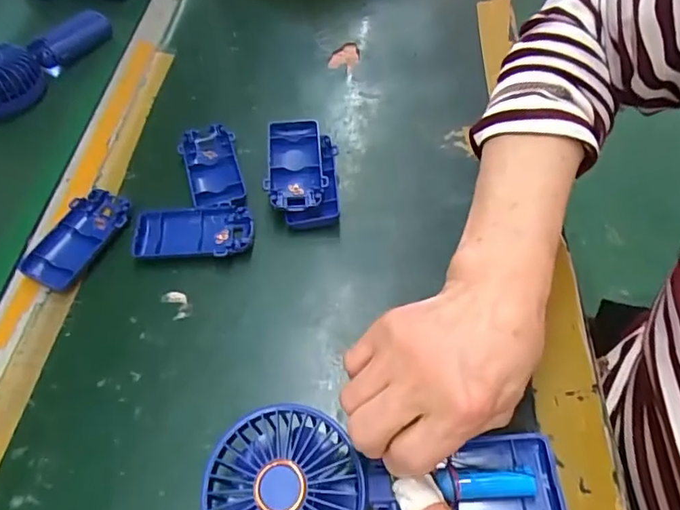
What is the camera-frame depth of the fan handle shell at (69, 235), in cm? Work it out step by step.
Edges: (116, 195), (38, 283)
Physical span across the view: about 9.6 cm
Apparent span = sqrt((116 - 38)^2 + (283 - 195)^2) = 118 px
Focal length: about 510 px
Depth = focal length * physical span / apparent span = 510 * 9.6 / 118 = 41.5 cm
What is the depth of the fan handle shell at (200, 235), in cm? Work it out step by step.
Edges: (134, 234), (254, 231)
Physical span across the view: about 9.7 cm
Apparent span = sqrt((254 - 134)^2 + (234 - 231)^2) = 120 px
Depth = focal length * physical span / apparent span = 510 * 9.7 / 120 = 41.2 cm
